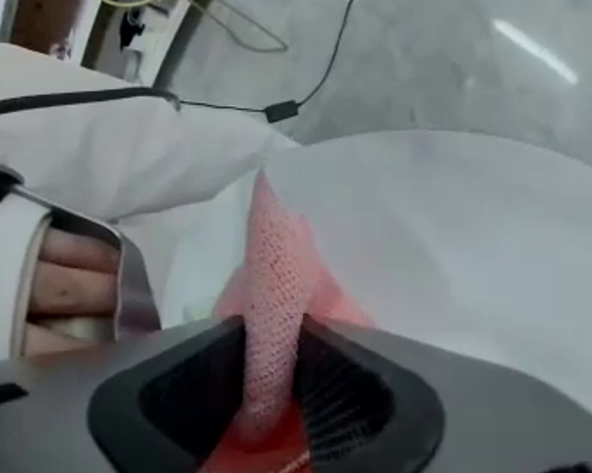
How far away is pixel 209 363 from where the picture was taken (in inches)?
3.17

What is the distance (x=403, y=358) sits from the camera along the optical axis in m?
0.072

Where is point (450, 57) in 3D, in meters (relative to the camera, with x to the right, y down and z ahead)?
(0.444, -0.473, 0.567)

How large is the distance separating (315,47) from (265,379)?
982 mm

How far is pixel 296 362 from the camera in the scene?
0.342 feet

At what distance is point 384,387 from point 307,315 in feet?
0.163

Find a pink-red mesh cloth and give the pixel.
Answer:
[271, 281]

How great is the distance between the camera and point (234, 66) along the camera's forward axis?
3.124 ft

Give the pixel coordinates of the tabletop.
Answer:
(511, 262)

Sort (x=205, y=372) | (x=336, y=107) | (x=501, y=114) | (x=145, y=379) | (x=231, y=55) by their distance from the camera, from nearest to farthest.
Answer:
1. (x=145, y=379)
2. (x=205, y=372)
3. (x=501, y=114)
4. (x=336, y=107)
5. (x=231, y=55)

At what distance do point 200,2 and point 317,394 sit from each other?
5.380ft

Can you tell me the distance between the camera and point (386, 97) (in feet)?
2.256

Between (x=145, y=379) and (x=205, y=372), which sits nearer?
(x=145, y=379)

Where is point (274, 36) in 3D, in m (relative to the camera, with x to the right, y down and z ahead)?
(-0.071, -0.777, 0.832)

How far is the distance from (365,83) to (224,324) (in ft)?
2.718

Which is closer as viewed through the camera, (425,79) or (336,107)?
(425,79)

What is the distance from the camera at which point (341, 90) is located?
754 mm

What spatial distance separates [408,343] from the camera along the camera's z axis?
82 millimetres

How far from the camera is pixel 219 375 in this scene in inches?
3.44
